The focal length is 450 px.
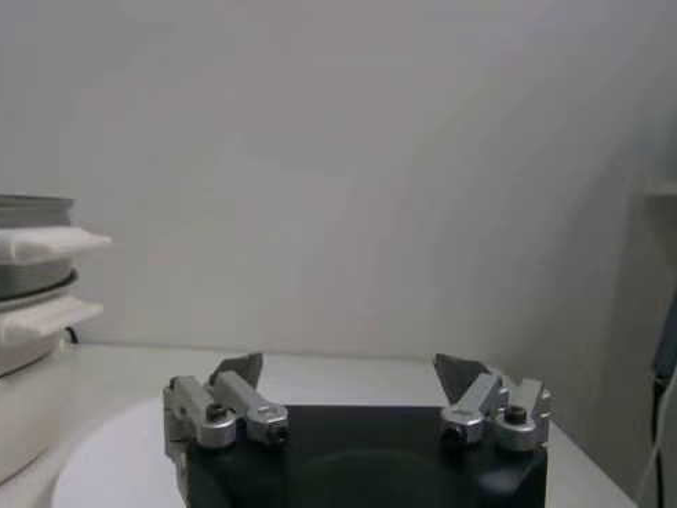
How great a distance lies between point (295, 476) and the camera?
0.124m

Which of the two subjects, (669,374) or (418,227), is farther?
(418,227)

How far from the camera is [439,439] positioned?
14.6cm

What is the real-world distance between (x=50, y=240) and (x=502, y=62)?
598 millimetres

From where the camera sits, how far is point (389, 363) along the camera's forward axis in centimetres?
66.1

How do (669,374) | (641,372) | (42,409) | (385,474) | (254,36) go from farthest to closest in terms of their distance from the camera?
(641,372) > (254,36) > (669,374) > (42,409) > (385,474)

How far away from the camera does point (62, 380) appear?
39.9cm

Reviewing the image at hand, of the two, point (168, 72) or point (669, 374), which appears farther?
point (168, 72)

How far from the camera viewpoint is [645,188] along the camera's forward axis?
667mm

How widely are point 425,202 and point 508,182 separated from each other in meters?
0.123

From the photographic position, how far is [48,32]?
61.7 cm

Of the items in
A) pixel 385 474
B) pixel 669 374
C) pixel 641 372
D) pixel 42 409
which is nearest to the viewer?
pixel 385 474

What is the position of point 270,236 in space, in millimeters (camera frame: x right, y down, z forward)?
(-99, -25, 661)

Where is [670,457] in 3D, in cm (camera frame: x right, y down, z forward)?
(52.9, 32.4, 72.2)

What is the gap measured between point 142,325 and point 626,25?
32.15 inches

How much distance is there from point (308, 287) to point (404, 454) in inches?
21.26

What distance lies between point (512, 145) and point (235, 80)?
405 millimetres

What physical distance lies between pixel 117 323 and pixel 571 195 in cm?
70.1

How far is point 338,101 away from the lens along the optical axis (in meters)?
0.637

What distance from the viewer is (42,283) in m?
0.349

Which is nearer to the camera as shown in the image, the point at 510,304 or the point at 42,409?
the point at 42,409

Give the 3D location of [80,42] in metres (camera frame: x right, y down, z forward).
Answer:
(-0.360, -0.295, 0.619)

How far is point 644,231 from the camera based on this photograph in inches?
26.61
